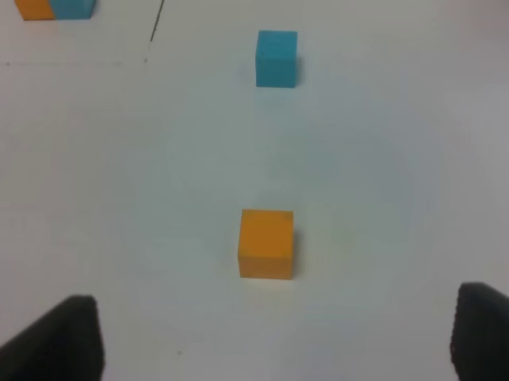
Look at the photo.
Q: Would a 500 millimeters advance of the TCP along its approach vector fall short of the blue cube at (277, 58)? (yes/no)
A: no
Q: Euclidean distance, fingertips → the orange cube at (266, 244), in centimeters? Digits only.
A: 23.7
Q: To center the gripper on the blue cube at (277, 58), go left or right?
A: right
